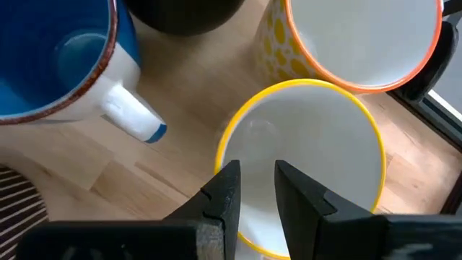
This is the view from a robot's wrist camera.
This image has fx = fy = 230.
The lateral offset of the orange-rimmed mug near (x=361, y=43) from the gripper fingertips is 65 millimeters to the right.
In the wrist camera frame, the gripper points at the orange-rimmed mug near (x=361, y=43) by going up.
To be level with the orange-rimmed mug near (x=361, y=43), the gripper must still advance 53 millimeters.
